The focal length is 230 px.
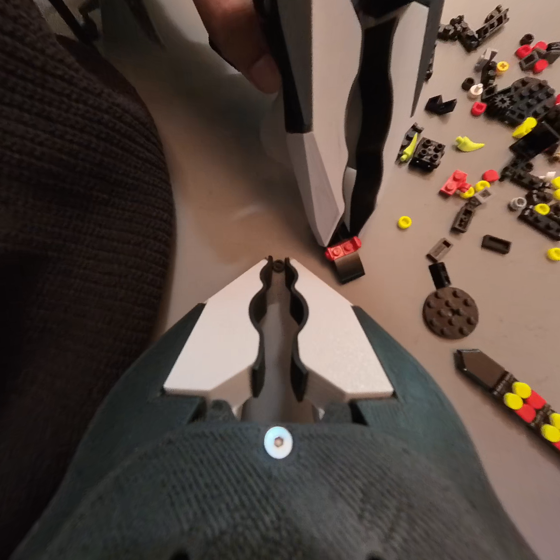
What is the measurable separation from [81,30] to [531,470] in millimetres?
436

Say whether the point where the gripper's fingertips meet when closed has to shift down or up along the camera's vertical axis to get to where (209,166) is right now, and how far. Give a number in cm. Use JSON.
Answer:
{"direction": "up", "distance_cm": 6.7}

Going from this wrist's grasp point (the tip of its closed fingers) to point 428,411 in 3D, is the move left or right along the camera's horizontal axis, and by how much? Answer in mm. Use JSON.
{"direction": "right", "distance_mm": 37}

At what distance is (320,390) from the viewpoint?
2.72 inches

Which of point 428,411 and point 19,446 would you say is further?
point 19,446

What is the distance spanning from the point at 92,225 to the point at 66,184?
21mm

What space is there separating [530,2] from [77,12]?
0.359 metres

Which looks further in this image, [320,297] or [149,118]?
[149,118]

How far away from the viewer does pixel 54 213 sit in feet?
0.366

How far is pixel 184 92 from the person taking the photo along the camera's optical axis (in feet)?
0.582

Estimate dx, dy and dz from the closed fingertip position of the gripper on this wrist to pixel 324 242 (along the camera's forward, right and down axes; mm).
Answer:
(-16, 26, -8)

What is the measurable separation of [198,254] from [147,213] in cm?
3.8

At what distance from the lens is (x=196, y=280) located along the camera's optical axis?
0.513ft

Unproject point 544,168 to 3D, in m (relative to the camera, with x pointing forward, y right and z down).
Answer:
(0.161, 0.181, -0.076)

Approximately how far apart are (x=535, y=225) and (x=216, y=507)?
223 mm

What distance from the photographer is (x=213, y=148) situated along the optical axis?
170mm

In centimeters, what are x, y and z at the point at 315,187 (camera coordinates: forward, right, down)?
(11.1, 1.7, -4.4)

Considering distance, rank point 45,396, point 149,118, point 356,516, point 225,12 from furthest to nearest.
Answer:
point 149,118, point 45,396, point 225,12, point 356,516

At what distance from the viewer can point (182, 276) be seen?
157 mm

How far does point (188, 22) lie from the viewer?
186mm

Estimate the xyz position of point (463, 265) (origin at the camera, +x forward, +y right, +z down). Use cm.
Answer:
(15.3, 11.9, -0.9)

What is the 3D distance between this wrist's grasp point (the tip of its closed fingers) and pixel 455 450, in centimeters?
12.0

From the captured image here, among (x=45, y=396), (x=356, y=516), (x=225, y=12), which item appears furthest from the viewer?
(x=45, y=396)

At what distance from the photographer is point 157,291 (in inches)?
5.52

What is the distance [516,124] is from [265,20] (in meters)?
0.191

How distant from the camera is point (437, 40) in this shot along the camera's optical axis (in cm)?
17.7

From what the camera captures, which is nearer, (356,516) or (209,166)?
(356,516)
